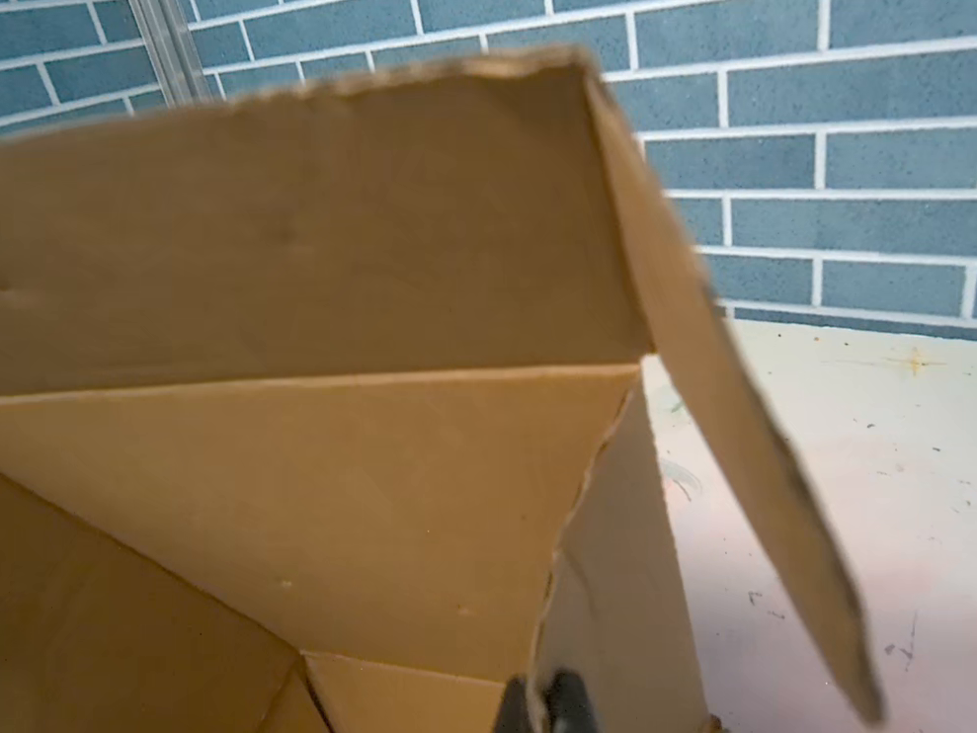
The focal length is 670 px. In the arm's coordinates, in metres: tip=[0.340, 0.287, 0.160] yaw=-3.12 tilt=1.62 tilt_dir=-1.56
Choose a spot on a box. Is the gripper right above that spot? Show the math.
Box: at (391, 236)
Where the gripper would land: (528, 711)
Offset right in the picture ≈ -0.004 m
Offset up in the picture ≈ 0.003 m
Picture right, in the arm's axes = (cos(yaw), sin(yaw)) = (cos(-3.12), sin(-3.12)) = (-1.000, -0.022)
Picture up, in the arm's axes = (-sin(yaw), cos(yaw)) = (0.022, -1.000)
Move = offset right × picture right + offset up × picture up = -0.004 × (-1.000, -0.022) + 0.003 × (0.022, -1.000) = (0.004, -0.003) m
Goal = tip + move = (0.340, 0.287) + (0.004, -0.003) = (0.344, 0.284) m
Length of the move = √(0.004² + (-0.003)²) = 0.005 m
Lined up (within 0.02 m)? 0.005 < 0.02, so yes
